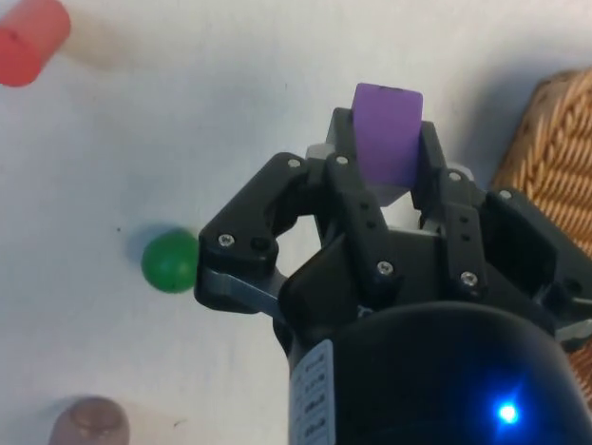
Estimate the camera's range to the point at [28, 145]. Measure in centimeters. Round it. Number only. 36
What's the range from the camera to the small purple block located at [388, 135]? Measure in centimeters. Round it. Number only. 21
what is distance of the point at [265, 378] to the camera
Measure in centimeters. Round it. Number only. 51
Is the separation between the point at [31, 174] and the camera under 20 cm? No.
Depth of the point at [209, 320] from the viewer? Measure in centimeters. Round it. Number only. 46
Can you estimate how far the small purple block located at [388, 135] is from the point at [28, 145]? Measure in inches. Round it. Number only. 10
